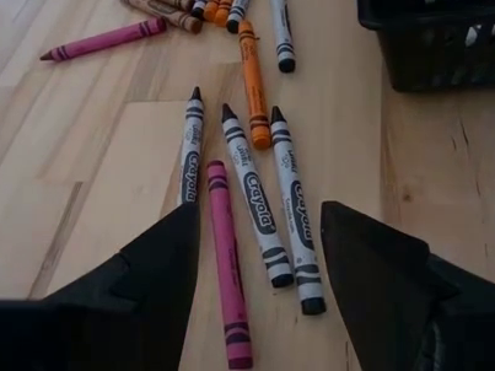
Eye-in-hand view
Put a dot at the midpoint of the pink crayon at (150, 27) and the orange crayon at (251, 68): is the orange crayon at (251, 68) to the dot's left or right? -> right
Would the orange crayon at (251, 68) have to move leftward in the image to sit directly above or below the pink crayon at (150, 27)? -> yes
